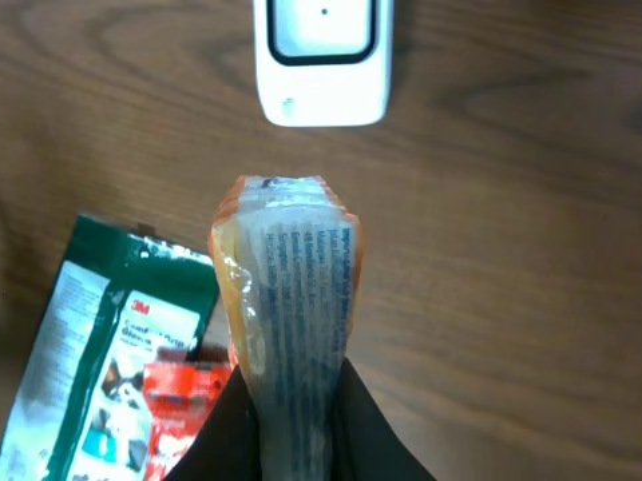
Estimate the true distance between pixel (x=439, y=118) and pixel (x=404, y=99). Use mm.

31 mm.

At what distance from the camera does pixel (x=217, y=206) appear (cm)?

35.1 cm.

